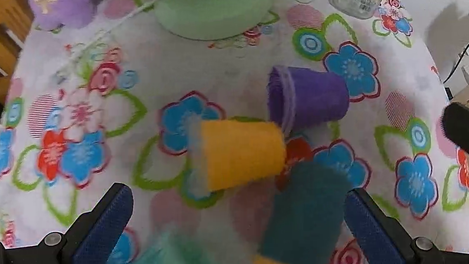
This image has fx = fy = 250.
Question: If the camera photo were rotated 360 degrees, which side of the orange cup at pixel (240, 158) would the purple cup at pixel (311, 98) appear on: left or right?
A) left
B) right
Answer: B) right

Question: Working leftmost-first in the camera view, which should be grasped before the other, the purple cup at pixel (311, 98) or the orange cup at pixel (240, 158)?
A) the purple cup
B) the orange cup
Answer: B) the orange cup

